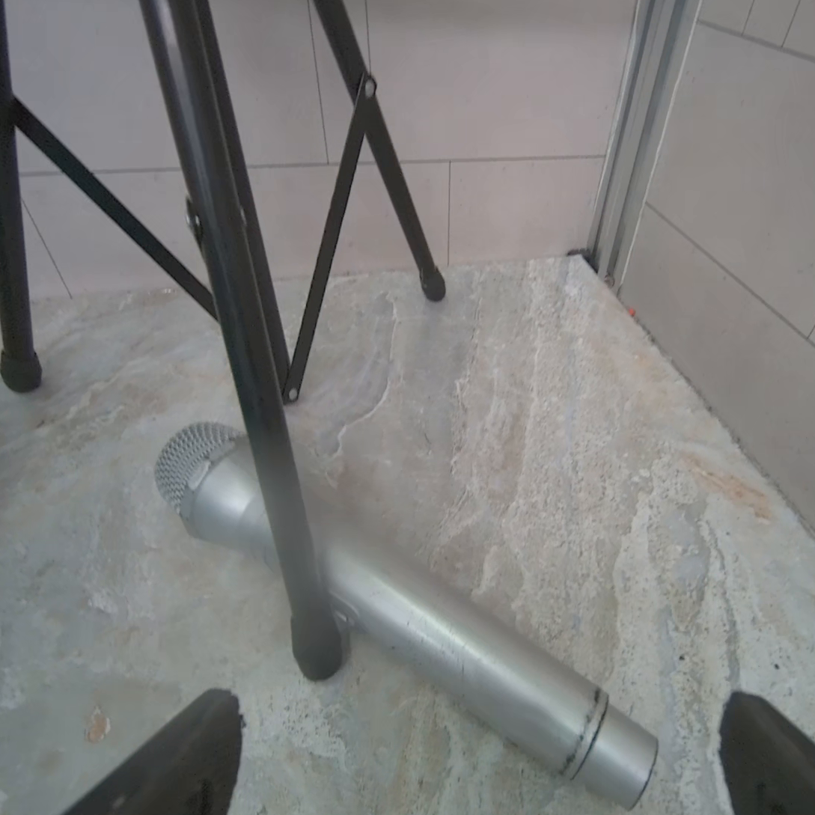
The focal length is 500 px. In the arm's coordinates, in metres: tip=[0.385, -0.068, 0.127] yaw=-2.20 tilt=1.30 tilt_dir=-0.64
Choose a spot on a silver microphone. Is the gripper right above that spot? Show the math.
Silver microphone: at (405, 620)
Where the gripper would land: below the image
Error right in the image ≈ -0.026 m
Error up in the image ≈ 0.060 m
Image right, in the arm's axes = (cos(yaw), sin(yaw)) = (cos(-2.20), sin(-2.20)) = (-0.589, -0.808)
Image up, in the arm's axes = (-sin(yaw), cos(yaw)) = (0.808, -0.589)
Move = error right × image right + error up × image up = -0.026 × (-0.589, -0.808) + 0.060 × (0.808, -0.589) = (0.064, -0.014) m
New position = tip + move = (0.385, -0.068) + (0.064, -0.014) = (0.449, -0.082) m
Length of the move = √(0.064² + (-0.014)²) = 0.066 m
Lined up (within 0.02 m)? 0.066 ≥ 0.02, so no
